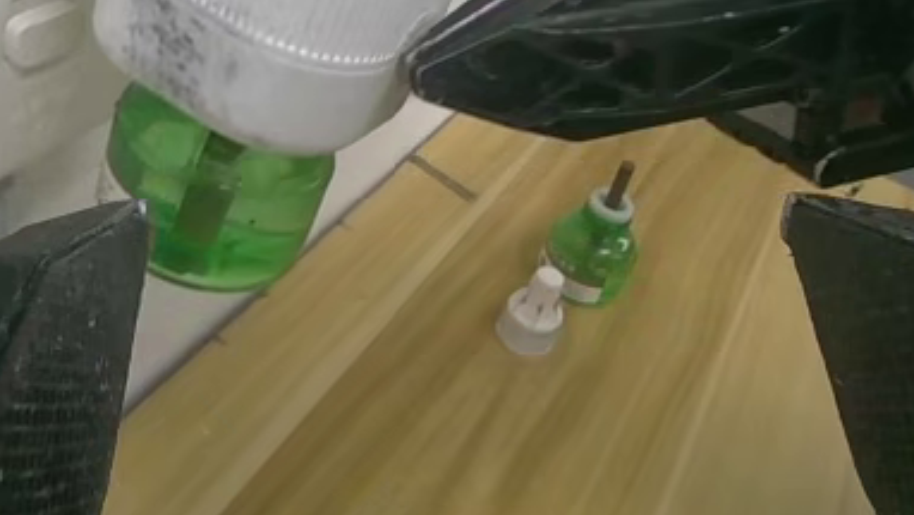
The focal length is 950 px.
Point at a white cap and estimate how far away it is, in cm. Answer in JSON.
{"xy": [532, 312], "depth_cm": 42.3}
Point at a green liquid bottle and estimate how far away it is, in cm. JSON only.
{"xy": [214, 195], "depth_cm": 13.7}
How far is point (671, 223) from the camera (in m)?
0.53
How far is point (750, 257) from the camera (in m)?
0.52
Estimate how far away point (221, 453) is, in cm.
36.3
